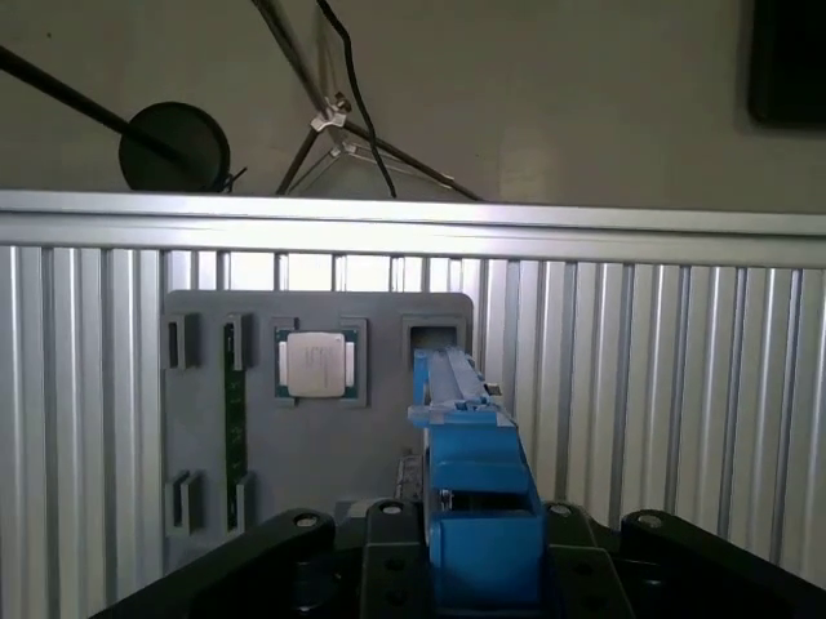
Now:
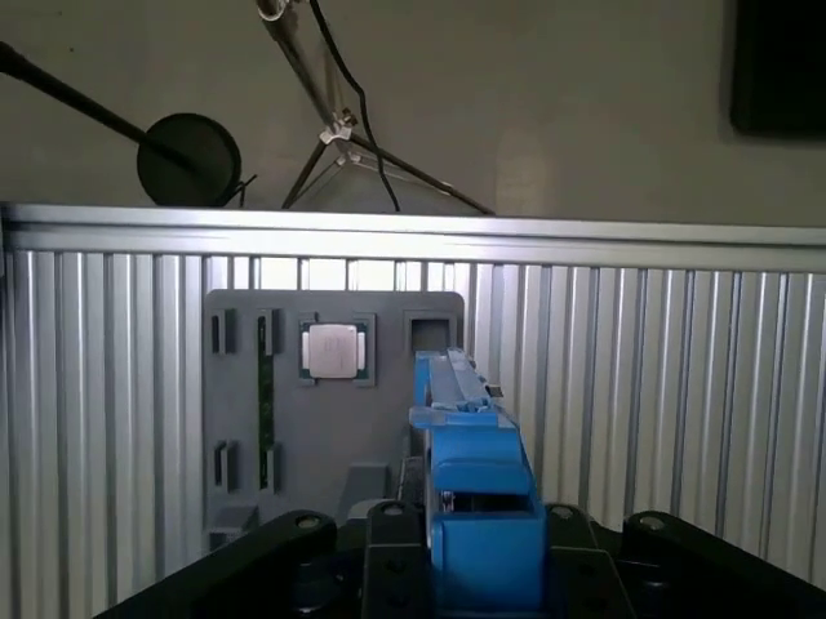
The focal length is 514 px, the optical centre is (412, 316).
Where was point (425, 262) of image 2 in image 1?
[426, 258]
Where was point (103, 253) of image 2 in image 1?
[42, 246]
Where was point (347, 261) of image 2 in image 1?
[334, 256]
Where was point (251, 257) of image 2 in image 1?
[218, 251]
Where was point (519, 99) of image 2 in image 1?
[524, 89]
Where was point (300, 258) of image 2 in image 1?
[277, 253]
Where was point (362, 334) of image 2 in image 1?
[350, 344]
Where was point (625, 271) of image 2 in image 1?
[663, 269]
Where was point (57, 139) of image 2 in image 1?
[35, 130]
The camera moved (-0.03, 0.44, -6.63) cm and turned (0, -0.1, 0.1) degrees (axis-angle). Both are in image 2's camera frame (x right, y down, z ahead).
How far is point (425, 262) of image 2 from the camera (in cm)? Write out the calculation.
In image 1: (426, 258)
Lens distortion: small
With the camera's turn undone = (426, 258) rotated by (0, 0.1, -0.1) degrees = (427, 258)
Shift in y = 258 - 262 = -4 px, too small to triangulate
Depth by eye ≈ 41.4 cm
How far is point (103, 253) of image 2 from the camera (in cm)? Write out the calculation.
In image 1: (42, 246)
Lens distortion: small
With the camera's turn undone = (42, 246) rotated by (0, 0.1, -0.1) degrees = (43, 247)
Shift in x = 43 - 103 = -60 px
Pixels from centre = 43 - 412 = -369 px
Depth = (focal length * move right - pixels from centre * move ahead) / shift = (514 * (-0.03) - (-369) * (-6.63)) / (-60) = (-15.42 - 2446.47) / (-60) = -2461.89 / (-60) = 41.0 cm
